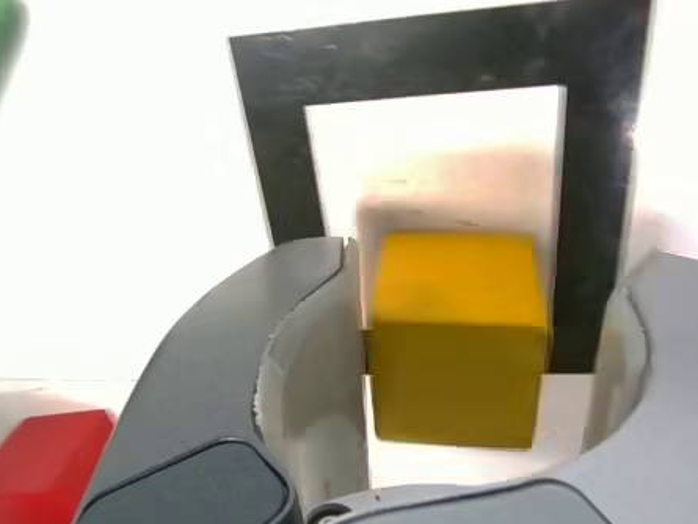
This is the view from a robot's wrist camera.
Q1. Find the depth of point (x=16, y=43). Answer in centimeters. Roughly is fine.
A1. Around 16 cm.

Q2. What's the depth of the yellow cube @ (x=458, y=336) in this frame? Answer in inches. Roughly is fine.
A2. Around 5 in.

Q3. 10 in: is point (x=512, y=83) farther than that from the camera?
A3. Nope.

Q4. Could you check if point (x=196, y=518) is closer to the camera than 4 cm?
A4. Nope.

